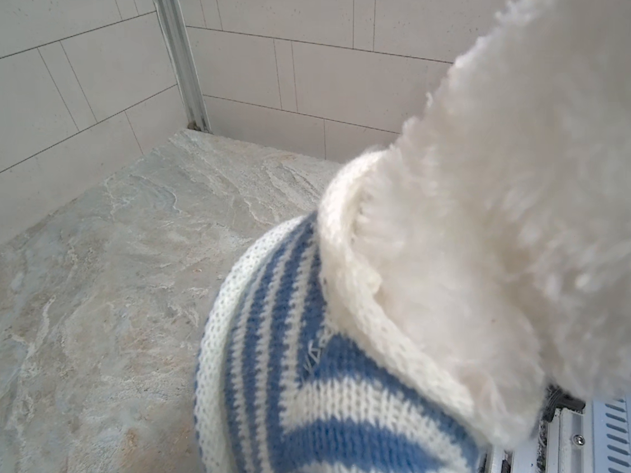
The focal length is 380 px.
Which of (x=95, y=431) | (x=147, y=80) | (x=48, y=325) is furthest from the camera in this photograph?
(x=147, y=80)

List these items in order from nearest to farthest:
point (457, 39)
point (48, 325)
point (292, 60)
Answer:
point (48, 325) < point (457, 39) < point (292, 60)

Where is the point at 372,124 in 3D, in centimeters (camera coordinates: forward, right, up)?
(74.5, 11.4, 19.6)

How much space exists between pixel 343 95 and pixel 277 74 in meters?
0.14

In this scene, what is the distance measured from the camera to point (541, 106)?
5.9 centimetres

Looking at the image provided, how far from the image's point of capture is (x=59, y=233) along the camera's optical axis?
62.8 cm

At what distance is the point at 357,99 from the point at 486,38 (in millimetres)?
694

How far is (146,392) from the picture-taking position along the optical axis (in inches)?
16.04

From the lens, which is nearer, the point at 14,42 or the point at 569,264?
the point at 569,264

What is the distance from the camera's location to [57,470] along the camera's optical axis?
355 mm

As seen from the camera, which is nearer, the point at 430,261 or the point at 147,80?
the point at 430,261

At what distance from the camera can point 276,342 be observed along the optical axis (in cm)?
8.6

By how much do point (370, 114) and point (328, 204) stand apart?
0.69 m

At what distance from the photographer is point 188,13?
80.3 centimetres

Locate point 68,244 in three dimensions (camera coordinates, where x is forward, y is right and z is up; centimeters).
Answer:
(60.8, -36.3, -1.6)

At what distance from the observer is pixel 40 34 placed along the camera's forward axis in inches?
25.61

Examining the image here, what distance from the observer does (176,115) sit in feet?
2.90

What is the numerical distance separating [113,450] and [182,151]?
0.57 metres

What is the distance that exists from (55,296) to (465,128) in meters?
0.59

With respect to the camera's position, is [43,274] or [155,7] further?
[155,7]

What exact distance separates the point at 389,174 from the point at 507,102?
0.090 feet

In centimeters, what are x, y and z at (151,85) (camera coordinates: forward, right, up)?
(82.5, -31.6, 27.1)

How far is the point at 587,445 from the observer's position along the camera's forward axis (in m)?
0.32
